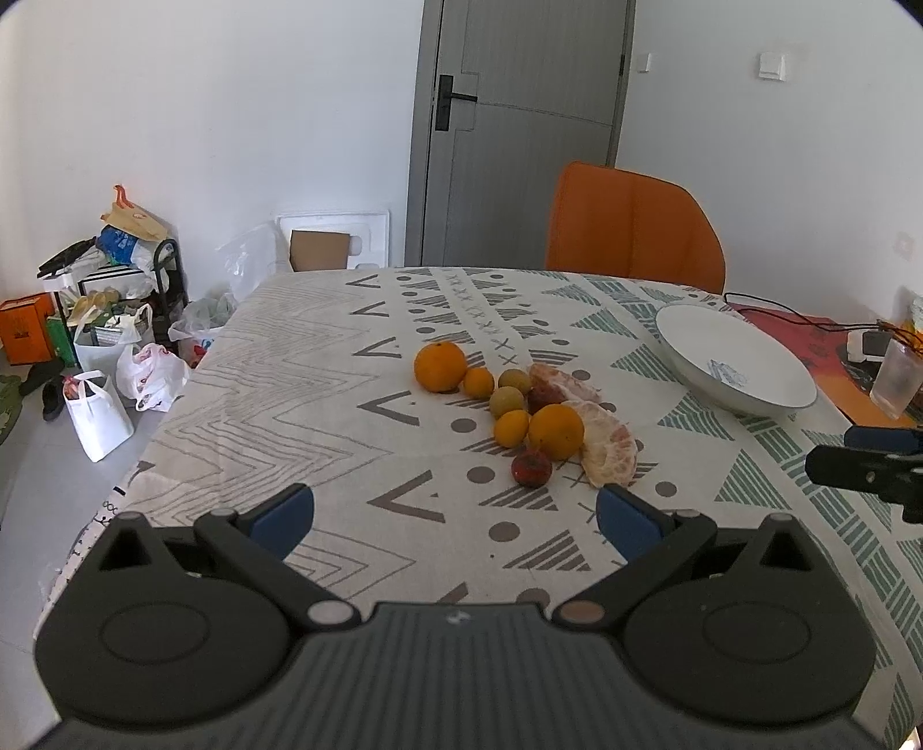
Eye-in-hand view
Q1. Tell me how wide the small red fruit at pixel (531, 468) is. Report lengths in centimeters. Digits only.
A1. 2.7

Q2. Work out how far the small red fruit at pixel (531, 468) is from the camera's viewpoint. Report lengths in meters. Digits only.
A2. 0.265

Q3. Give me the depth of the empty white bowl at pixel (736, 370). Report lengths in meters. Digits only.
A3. 0.425

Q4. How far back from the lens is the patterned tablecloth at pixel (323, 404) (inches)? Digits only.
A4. 12.4

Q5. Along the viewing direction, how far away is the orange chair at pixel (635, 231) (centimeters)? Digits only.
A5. 87.2

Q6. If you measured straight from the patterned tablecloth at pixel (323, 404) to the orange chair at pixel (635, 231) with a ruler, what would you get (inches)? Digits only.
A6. 32.9

